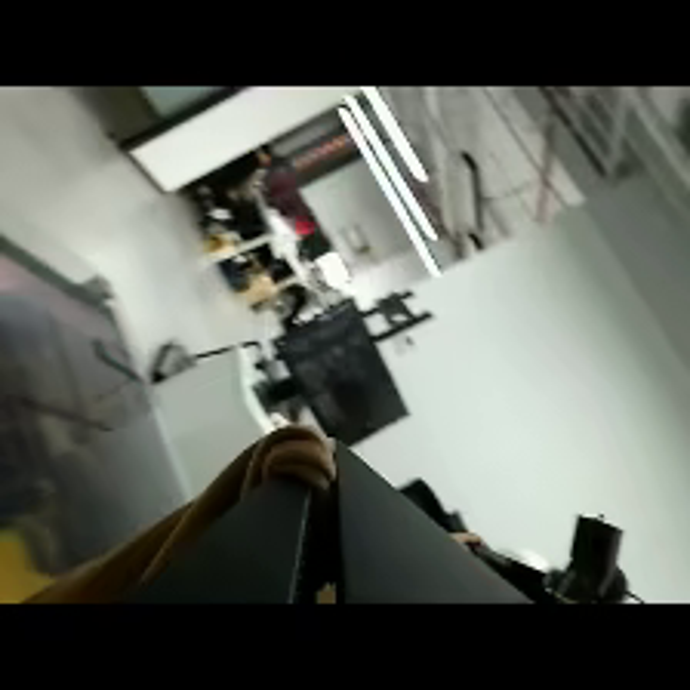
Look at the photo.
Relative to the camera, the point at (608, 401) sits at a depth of 14.2 ft.
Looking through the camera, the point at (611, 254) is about 15.1 ft away.
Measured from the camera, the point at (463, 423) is 14.5 ft away.
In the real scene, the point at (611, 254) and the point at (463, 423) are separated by 4.7 ft, point to point.
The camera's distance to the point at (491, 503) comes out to 14.0 ft.
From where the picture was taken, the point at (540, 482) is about 14.0 ft away.
